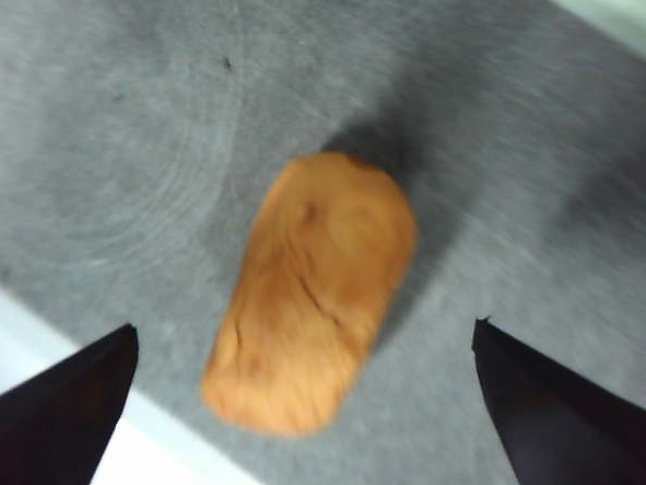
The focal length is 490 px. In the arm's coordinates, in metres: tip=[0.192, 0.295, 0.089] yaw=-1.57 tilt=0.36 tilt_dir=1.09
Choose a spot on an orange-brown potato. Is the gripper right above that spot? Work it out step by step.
Orange-brown potato: at (333, 233)
Where the gripper would land: (321, 322)
Error right in the picture: about 0.001 m
Error up in the picture: about 0.024 m
Picture right, in the arm's axes = (cos(yaw), sin(yaw)) = (cos(-1.57), sin(-1.57)) = (0.001, -1.000)
Picture up, in the arm's axes = (-sin(yaw), cos(yaw)) = (1.000, 0.001)
Move = error right * picture right + error up * picture up = 0.001 * (0.001, -1.000) + 0.024 * (1.000, 0.001) = (0.024, -0.001) m
Target = tip + move = (0.192, 0.295) + (0.024, -0.001) = (0.216, 0.294) m
Length of the move = sqrt(0.024^2 + (-0.001)^2) = 0.024 m
Lined up (within 0.02 m)? 0.024 >= 0.02, so no
